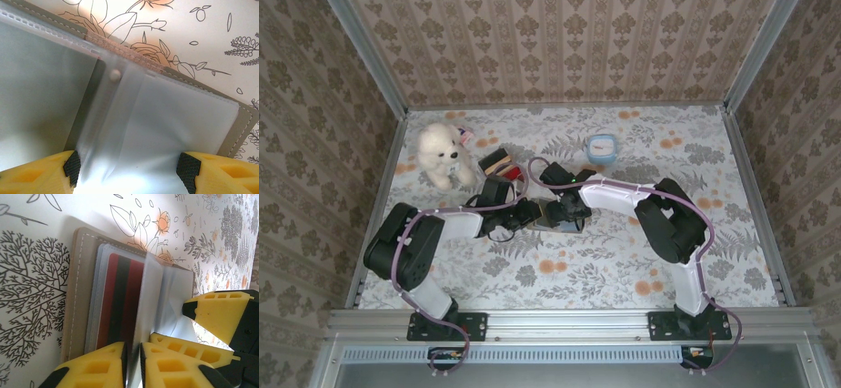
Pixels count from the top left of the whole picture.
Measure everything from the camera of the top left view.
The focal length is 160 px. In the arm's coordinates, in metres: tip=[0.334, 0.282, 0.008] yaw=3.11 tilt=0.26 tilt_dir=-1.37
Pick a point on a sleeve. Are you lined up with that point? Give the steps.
Sleeve: pixel (133, 178)
Going straight down, the gripper lands at: (132, 157)
Offset right in the image ~ 0.000 m
Offset up in the image ~ -0.013 m
Image right, in the arm's axes = (cos(yaw), sin(yaw)) = (cos(3.11), sin(3.11)) = (-1.000, 0.032)
Image up, in the arm's axes = (-sin(yaw), cos(yaw)) = (-0.032, -1.000)
Move = offset right * image right + offset up * image up = 0.000 * (-1.000, 0.032) + (-0.013) * (-0.032, -1.000) = (0.000, 0.013) m
Goal = tip + move = (0.334, 0.282) + (0.000, 0.013) = (0.334, 0.295) m
Distance to move = sqrt(0.000**2 + 0.013**2) = 0.013 m
Lined up (within 0.02 m)? 0.013 < 0.02, so yes
